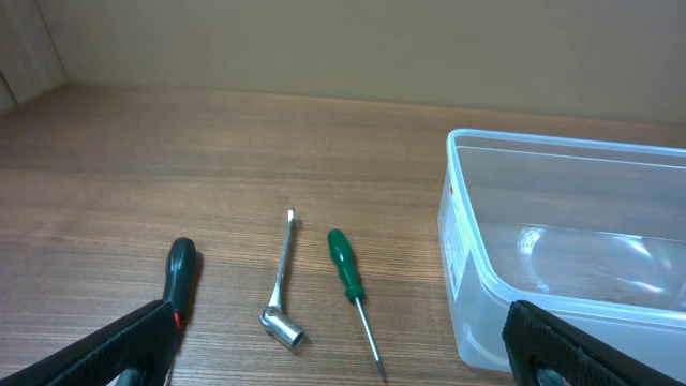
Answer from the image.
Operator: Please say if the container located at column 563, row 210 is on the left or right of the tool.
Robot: Right.
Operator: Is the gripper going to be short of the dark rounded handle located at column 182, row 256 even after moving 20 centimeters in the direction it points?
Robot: Nope.
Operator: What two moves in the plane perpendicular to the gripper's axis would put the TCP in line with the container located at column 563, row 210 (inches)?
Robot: To line the gripper up with the container located at column 563, row 210 in its own frame, it should move 8.3 inches to the right and 3.5 inches down.
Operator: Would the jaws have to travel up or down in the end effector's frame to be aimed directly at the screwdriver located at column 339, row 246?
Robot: In the gripper's frame, pointing straight at the screwdriver located at column 339, row 246 requires the gripper to move down.
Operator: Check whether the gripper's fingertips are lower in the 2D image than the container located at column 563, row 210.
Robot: Yep.
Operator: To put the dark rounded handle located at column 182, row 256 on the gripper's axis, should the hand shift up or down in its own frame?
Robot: In the gripper's own frame, pointing straight at the dark rounded handle located at column 182, row 256 requires the gripper to move down.
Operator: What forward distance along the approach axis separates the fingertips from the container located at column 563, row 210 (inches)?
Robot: Roughly 8.7 inches ahead of the tips.
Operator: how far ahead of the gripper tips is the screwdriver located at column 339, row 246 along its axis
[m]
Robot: 0.188 meters.
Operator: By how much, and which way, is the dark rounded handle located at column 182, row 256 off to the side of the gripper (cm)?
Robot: For the dark rounded handle located at column 182, row 256: 13.1 centimeters to the left.
